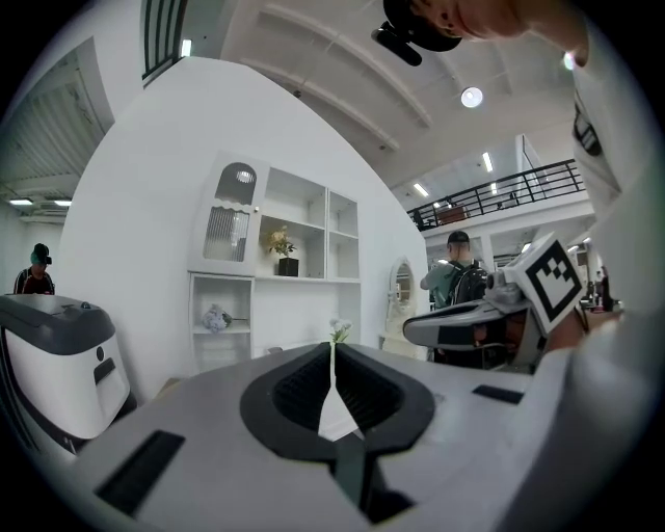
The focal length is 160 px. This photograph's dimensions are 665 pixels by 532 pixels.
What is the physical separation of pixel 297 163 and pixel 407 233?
5.696 ft

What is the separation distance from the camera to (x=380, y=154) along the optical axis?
16.021 ft

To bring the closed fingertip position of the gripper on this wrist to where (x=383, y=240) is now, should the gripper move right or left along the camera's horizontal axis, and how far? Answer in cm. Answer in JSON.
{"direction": "right", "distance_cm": 58.0}

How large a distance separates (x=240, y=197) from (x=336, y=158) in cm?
117.9

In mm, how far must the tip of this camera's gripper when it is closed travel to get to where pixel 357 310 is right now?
1016

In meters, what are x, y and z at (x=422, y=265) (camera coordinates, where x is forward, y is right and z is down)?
(2.299, 1.437, -0.011)

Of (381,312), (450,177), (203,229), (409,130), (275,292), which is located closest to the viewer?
(203,229)

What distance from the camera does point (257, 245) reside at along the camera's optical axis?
700 mm

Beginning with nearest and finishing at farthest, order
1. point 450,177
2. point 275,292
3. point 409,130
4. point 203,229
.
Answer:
point 203,229
point 275,292
point 409,130
point 450,177

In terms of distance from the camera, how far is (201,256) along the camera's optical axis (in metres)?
0.553

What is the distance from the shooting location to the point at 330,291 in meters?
1.228

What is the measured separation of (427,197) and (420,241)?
4516mm

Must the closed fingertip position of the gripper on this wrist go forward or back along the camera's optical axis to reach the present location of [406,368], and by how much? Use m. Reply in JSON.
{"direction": "back", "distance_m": 0.044}

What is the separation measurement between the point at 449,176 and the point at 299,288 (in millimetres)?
6521

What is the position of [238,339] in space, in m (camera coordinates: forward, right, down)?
(0.805, -0.558, 0.437)

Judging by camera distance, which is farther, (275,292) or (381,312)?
(381,312)

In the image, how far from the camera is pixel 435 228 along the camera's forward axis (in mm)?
3917

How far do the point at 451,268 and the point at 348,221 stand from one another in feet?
2.964

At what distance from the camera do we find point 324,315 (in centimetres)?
116.8

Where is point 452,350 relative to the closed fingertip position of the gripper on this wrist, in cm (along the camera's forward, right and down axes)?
(1.5, 11.5, 3.3)

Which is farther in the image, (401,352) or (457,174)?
(457,174)

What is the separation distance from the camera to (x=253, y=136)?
3.043ft

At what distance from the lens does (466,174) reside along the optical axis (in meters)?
4.093

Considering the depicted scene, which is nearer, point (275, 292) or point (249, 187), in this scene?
point (249, 187)

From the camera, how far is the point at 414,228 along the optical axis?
2.299 meters

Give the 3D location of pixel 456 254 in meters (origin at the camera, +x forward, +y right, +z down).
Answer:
(1.088, 1.020, -0.100)

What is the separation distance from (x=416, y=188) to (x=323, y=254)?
621.5 cm
